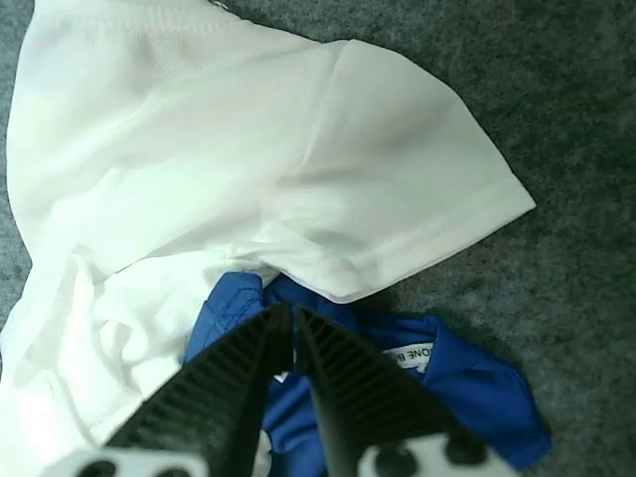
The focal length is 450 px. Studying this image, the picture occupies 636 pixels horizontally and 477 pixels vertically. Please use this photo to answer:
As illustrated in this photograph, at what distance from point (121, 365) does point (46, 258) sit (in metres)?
0.064

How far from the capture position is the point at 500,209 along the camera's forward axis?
0.603 feet

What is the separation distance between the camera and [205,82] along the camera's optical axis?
0.177 meters

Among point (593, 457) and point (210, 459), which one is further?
point (593, 457)

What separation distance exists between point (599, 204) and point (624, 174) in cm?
1.5

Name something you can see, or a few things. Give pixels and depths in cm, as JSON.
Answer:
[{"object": "crumpled white shirt", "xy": [229, 168], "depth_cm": 18.1}, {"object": "blue shirt", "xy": [436, 383], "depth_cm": 19.7}]

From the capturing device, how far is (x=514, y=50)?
0.180m

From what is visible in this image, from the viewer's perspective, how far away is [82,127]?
177mm

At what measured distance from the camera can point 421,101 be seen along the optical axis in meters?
0.178

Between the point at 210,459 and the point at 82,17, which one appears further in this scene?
the point at 82,17

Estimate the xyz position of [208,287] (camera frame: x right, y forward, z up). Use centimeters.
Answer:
(-4.0, 16.8, -1.8)

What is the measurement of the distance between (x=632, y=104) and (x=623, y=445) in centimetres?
15.5

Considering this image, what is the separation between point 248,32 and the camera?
0.182m

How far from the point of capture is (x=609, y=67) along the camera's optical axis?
17.8cm

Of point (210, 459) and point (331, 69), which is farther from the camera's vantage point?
point (331, 69)

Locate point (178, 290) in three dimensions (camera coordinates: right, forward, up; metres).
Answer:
(-0.053, 0.171, -0.020)

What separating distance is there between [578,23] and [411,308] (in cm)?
13.4

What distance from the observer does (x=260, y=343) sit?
111 millimetres
